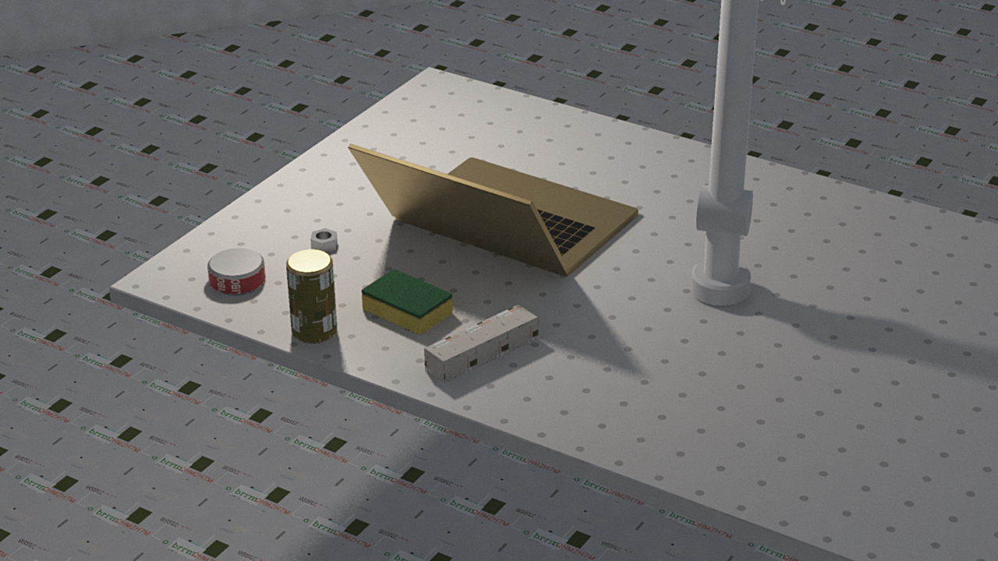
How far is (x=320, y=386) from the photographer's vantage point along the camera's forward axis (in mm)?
4255

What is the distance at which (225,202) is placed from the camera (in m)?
4.913

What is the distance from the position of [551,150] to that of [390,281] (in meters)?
0.519

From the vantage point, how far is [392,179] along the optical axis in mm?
3003

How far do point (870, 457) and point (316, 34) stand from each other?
3388 mm

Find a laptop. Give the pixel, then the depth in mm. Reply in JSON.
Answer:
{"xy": [497, 210], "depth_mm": 2904}

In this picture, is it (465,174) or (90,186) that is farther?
(90,186)

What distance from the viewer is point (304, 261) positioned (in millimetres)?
2813

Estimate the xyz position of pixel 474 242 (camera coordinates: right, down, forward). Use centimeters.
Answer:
(-3.8, -5.8, 306.5)

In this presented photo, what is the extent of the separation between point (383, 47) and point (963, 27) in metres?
1.653

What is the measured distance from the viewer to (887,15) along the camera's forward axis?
18.934 ft

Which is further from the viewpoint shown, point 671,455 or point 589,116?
point 589,116

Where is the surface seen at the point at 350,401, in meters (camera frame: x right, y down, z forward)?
(-0.313, 0.255, 4.206)

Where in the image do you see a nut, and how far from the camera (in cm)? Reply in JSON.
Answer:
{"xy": [323, 240], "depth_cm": 305.6}

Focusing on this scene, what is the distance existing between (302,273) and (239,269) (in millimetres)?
202

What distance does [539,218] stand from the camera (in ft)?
9.398

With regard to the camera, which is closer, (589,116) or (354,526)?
(589,116)

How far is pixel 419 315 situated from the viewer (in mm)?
2851

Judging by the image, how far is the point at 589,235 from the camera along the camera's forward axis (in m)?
3.074
